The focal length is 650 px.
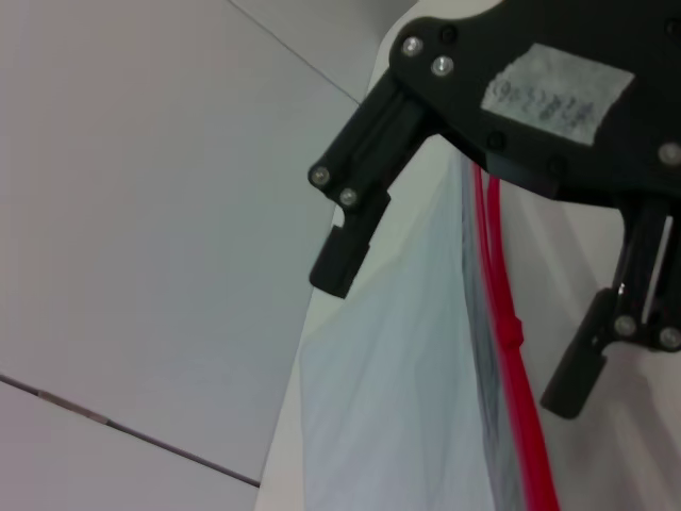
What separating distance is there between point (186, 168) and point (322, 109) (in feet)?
0.471

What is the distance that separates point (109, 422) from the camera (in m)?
0.387

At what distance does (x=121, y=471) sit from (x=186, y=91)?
0.261 meters

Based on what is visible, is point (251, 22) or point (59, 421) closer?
point (59, 421)

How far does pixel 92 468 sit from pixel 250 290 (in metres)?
0.158

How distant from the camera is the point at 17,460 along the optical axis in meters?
0.355

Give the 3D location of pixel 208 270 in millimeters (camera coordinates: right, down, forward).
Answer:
(-87, 9, 451)

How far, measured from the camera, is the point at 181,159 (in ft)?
1.496

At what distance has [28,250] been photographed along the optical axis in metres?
0.385

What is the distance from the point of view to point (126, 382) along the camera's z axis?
0.399 metres

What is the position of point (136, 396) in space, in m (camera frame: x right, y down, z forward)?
(-0.120, 0.085, 0.400)

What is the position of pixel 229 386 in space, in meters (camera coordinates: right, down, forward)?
(-0.071, 0.087, 0.441)

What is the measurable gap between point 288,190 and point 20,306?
0.701 feet

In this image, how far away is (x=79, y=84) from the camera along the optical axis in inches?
16.75

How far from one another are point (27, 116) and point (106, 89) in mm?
56

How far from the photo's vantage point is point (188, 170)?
1.502 ft

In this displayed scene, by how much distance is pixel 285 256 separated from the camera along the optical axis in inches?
19.70

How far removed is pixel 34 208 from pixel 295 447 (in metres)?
0.222

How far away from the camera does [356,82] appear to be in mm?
573
